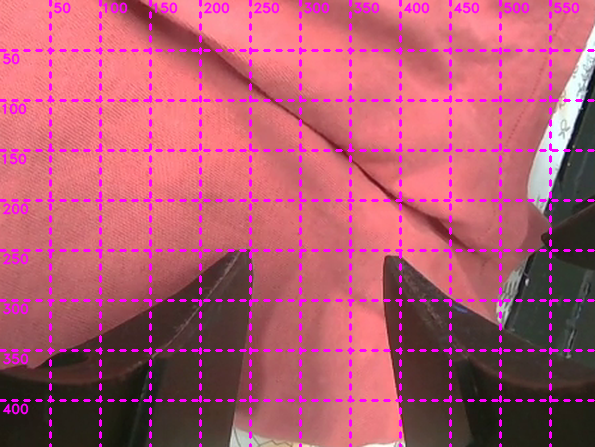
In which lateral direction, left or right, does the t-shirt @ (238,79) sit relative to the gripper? Left
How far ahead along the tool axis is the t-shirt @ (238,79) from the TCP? Approximately 3.7 cm
